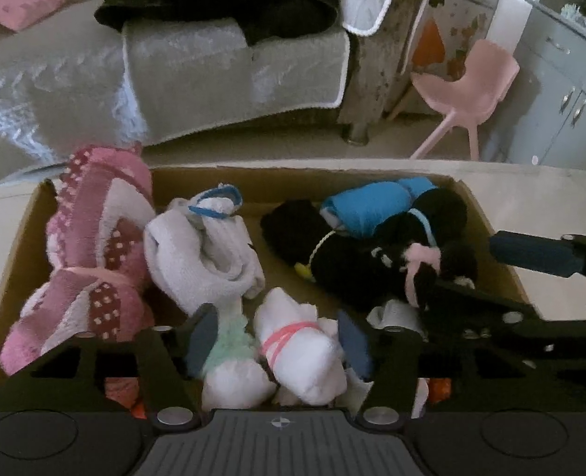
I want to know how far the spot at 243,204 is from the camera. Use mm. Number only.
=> 248
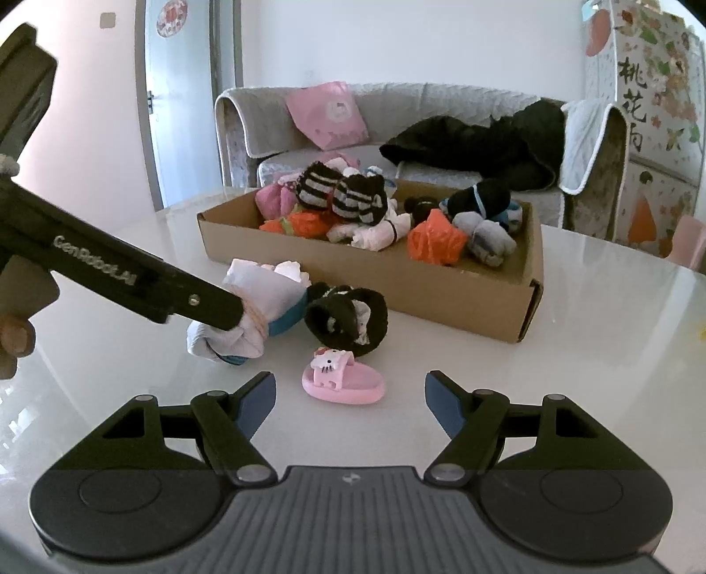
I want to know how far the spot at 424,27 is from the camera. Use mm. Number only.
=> 1229
